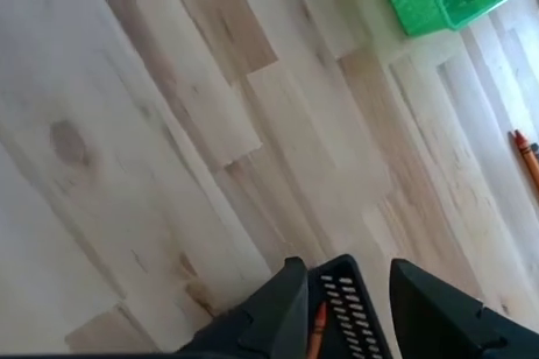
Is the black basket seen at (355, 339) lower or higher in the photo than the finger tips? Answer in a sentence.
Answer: The black basket seen at (355, 339) is lower in the photo.
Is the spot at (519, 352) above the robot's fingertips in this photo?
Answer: No.
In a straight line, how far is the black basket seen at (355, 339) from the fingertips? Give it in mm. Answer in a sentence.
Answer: It's 199 millimetres.
